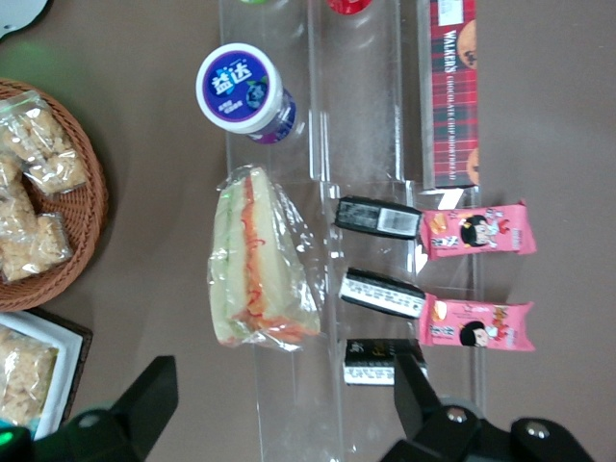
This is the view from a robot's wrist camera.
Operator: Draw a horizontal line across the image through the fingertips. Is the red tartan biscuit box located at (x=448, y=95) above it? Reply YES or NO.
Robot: YES
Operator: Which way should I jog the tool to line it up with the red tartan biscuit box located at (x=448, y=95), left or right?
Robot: right
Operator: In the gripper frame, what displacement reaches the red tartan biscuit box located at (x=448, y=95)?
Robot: right by 13.2 cm, then up by 15.2 cm, then forward by 20.2 cm
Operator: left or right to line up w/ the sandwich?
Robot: left
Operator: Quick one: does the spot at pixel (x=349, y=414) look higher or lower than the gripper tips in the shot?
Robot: lower
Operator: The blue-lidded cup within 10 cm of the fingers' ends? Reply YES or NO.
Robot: NO
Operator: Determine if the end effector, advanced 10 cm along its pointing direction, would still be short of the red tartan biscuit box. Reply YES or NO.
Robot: YES
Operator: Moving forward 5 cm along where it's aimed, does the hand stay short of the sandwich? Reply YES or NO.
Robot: YES
